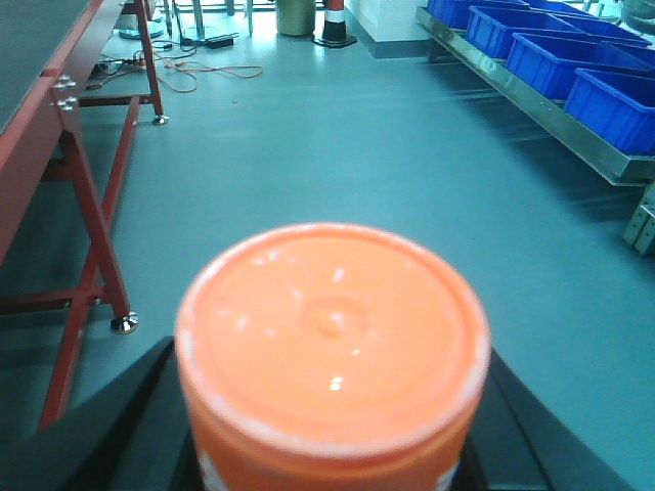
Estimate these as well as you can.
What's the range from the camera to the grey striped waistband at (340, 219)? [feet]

This photo doesn't show any grey striped waistband.

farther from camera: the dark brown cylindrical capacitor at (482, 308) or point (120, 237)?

There isn't a dark brown cylindrical capacitor in this view.

